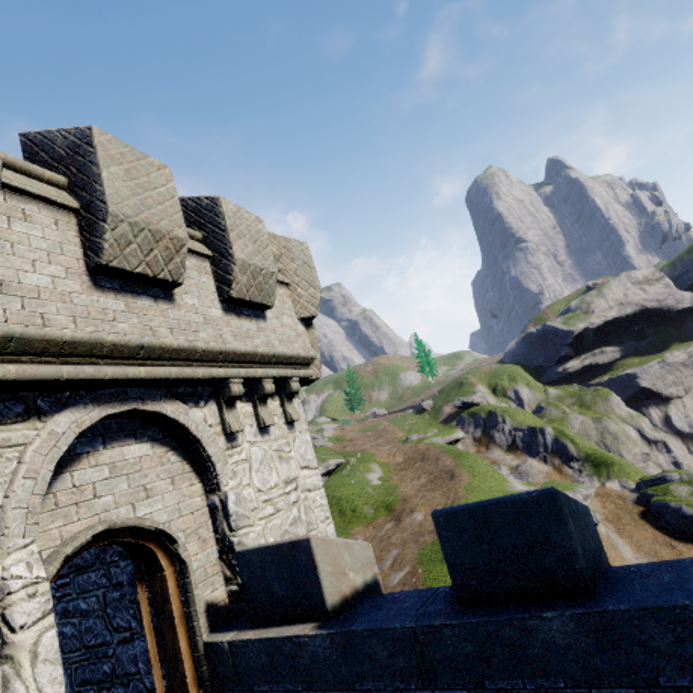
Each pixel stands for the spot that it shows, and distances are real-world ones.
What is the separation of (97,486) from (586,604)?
5516 mm

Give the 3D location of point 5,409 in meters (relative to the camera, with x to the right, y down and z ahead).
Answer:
(-3.40, 0.63, 5.06)

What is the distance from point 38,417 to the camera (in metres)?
5.34

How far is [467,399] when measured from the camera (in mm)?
63736

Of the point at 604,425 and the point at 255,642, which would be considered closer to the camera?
the point at 255,642

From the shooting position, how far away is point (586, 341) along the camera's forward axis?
222 ft

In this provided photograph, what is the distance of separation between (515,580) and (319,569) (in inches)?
93.5

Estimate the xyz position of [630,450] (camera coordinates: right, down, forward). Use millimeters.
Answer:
(31682, 11593, 52564)

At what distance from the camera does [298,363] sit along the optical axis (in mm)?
10193

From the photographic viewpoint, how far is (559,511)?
4488 mm

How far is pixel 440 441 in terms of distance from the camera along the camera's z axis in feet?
186

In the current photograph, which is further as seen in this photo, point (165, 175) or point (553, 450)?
point (553, 450)

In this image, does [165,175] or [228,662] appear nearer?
[228,662]

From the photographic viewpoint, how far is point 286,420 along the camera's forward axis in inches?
386

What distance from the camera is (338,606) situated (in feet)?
19.7

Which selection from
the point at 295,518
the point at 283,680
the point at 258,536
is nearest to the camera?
the point at 283,680

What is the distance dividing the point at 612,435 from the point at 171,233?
59.3 metres

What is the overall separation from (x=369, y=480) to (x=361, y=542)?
4341cm

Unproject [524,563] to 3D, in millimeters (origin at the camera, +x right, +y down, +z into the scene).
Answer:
(1731, 2100, 4661)

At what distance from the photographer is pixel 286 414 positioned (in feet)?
32.2

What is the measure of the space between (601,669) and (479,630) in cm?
105

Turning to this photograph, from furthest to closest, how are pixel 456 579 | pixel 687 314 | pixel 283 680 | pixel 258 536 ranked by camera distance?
pixel 687 314
pixel 258 536
pixel 283 680
pixel 456 579

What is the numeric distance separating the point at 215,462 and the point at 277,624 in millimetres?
2389
